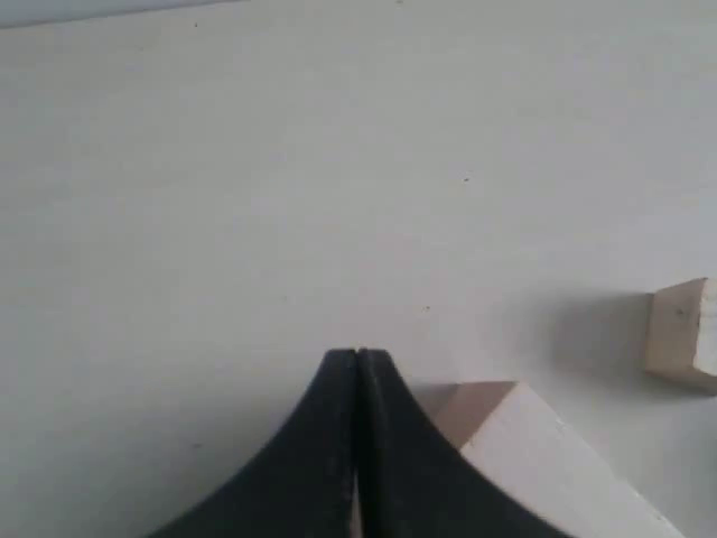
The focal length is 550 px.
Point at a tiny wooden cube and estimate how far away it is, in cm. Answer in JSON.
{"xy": [680, 353], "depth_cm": 23.2}
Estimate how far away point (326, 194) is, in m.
0.270
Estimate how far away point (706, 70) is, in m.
0.301
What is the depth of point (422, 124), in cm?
28.3
